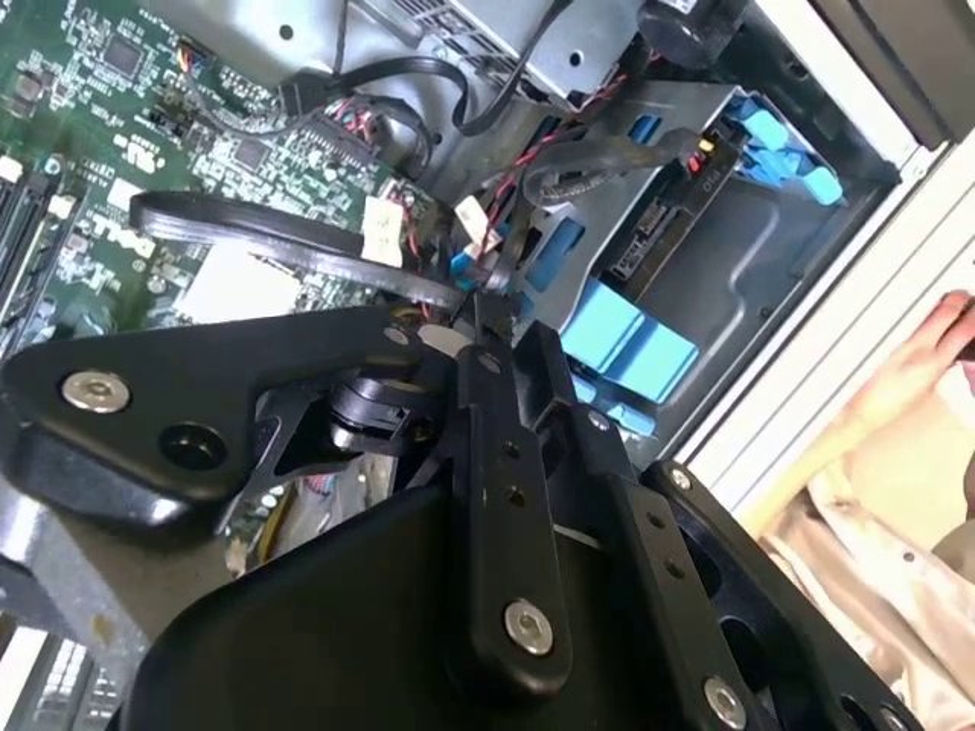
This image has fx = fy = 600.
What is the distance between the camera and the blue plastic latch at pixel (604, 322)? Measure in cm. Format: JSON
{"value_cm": 20.6}
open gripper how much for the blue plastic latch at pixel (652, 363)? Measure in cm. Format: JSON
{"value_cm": 2.4}
